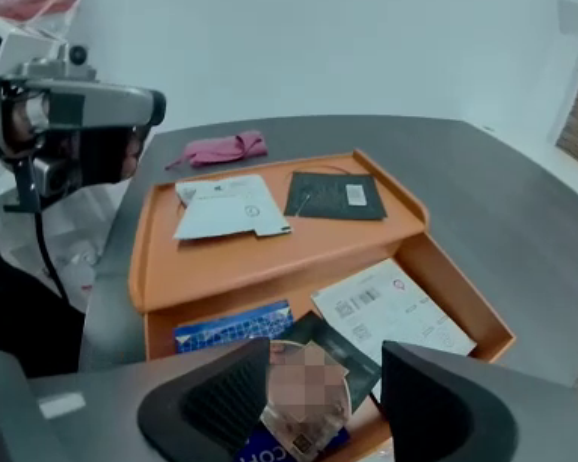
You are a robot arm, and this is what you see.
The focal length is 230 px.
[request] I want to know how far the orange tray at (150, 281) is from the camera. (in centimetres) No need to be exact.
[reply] 15 cm.
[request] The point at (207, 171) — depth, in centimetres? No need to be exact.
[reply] 40 cm.
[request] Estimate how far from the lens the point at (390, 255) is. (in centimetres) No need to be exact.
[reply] 22 cm.
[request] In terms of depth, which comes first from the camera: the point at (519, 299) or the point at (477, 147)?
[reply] The point at (519, 299).
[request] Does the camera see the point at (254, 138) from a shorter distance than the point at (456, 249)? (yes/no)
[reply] No.
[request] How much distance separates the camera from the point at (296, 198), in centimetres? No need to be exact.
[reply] 21 cm.
